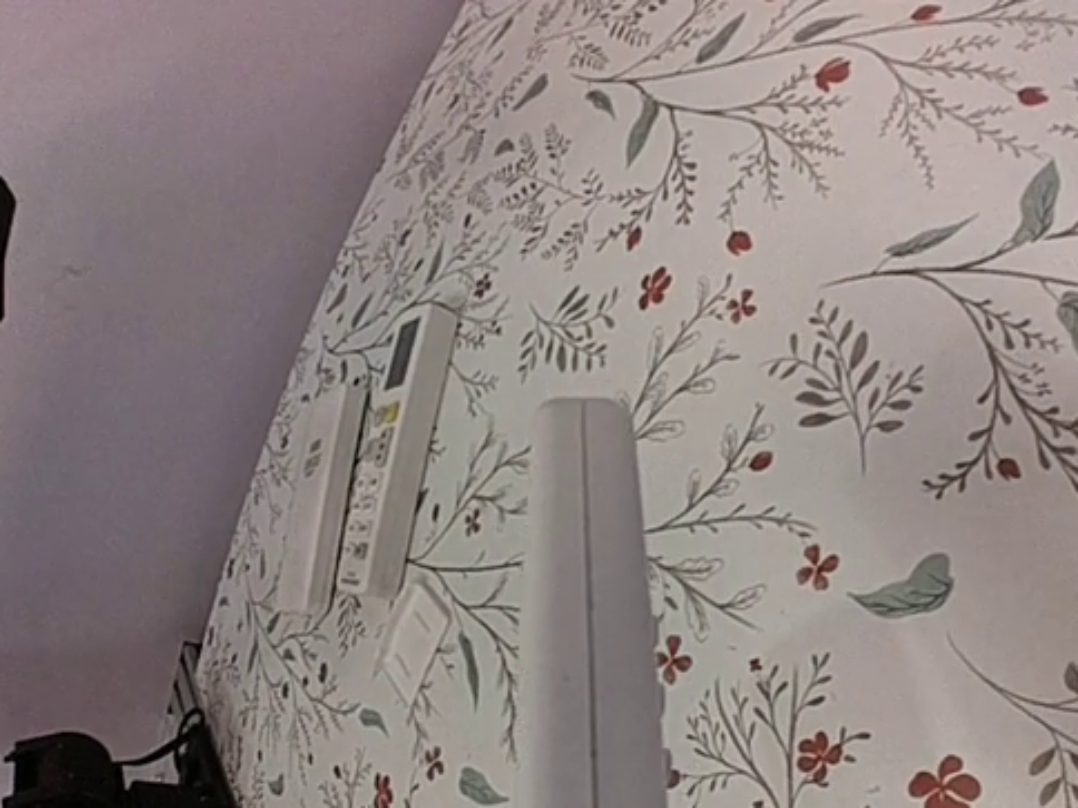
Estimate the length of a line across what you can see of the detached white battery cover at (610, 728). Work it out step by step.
Actual size ≈ 1.5 cm
Edge pixels: (520, 728), (660, 728)
Size in the image = 660 - 520 = 140 px
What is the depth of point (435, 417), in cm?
36.9
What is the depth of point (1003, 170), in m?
0.17
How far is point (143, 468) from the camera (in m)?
0.57
